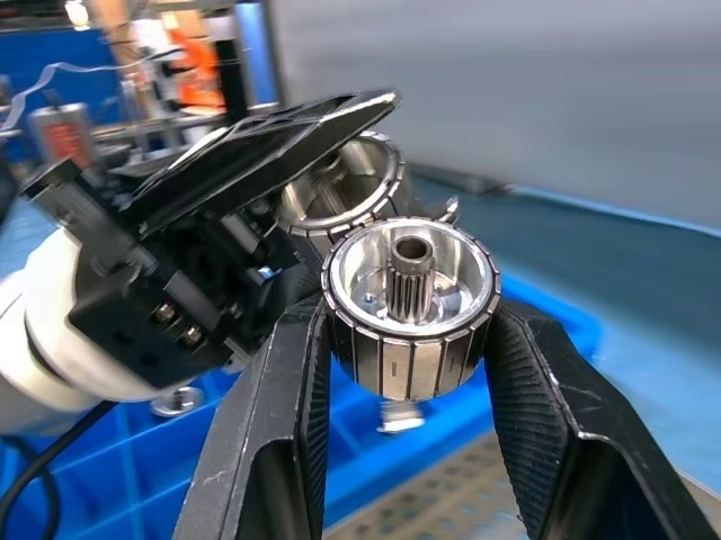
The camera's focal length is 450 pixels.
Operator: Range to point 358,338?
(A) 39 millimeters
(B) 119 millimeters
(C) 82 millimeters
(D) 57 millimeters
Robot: C
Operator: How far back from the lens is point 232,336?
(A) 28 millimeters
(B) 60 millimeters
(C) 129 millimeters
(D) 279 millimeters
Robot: C
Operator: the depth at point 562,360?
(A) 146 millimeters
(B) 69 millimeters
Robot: B
